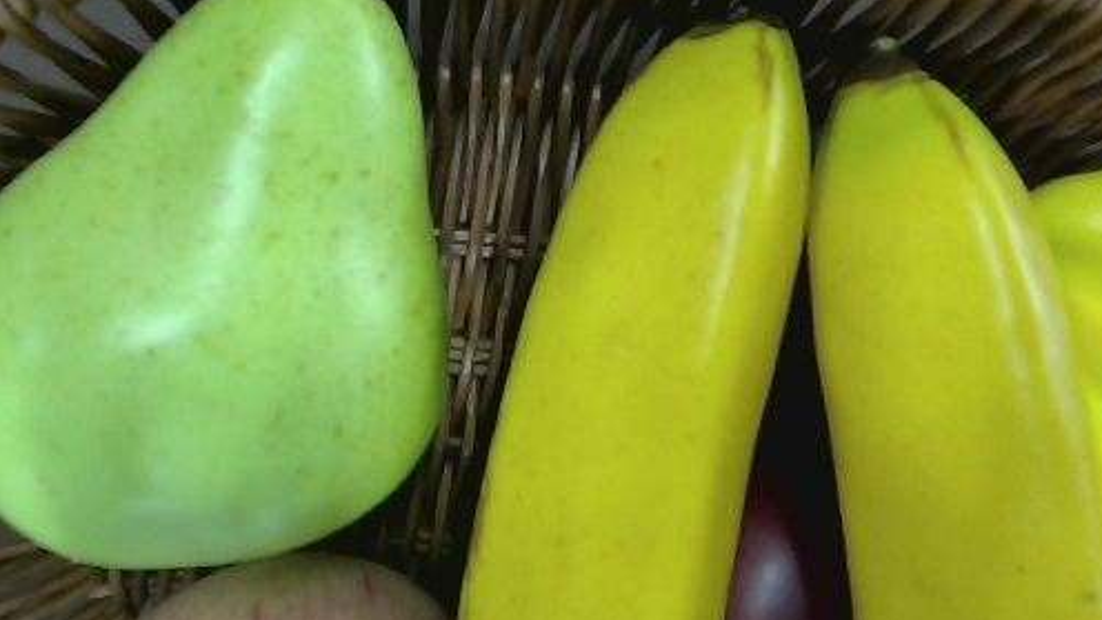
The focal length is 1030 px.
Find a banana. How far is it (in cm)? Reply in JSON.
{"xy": [654, 314], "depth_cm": 13.2}
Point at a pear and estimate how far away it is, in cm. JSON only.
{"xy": [185, 336], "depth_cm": 13.1}
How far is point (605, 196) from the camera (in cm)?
14.2
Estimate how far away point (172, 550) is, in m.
0.141
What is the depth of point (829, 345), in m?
0.142
